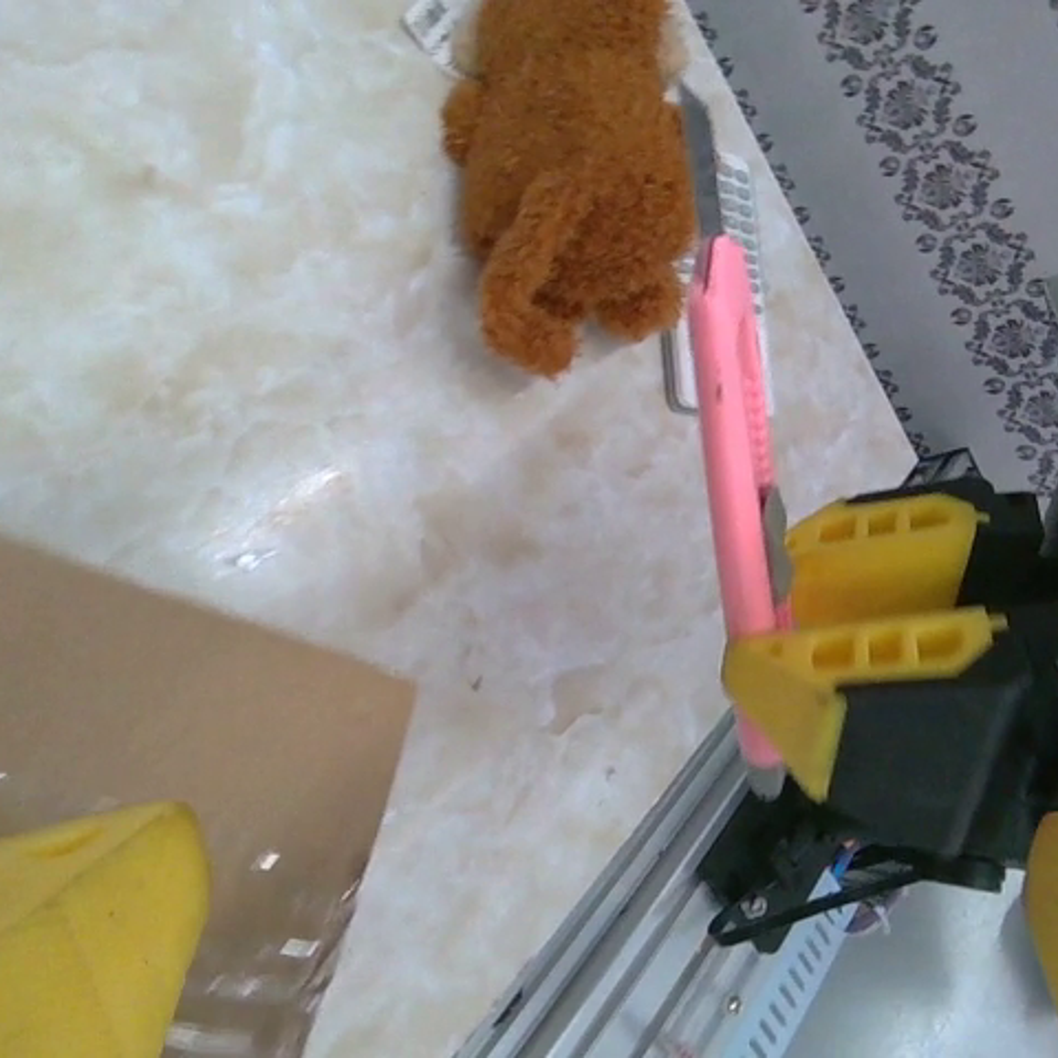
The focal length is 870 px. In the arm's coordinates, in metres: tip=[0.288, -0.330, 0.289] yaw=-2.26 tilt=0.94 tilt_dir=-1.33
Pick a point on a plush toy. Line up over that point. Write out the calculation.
Plush toy: at (563, 133)
Where the gripper would land: (276, 804)
Offset right in the picture ~ 0.123 m
Offset up in the picture ~ 0.272 m
Picture right, in the arm's axes = (cos(yaw), sin(yaw)) = (cos(-2.26), sin(-2.26)) = (-0.636, -0.772)
Picture up, in the arm's axes = (-sin(yaw), cos(yaw)) = (0.772, -0.636)
Move = offset right * picture right + offset up * picture up = 0.123 * (-0.636, -0.772) + 0.272 * (0.772, -0.636) = (0.132, -0.268) m
New position = tip + move = (0.288, -0.330) + (0.132, -0.268) = (0.420, -0.598) m
Length of the move = sqrt(0.132**2 + (-0.268)**2) = 0.299 m
Lined up already (within 0.02 m)? 0.299 >= 0.02, so no
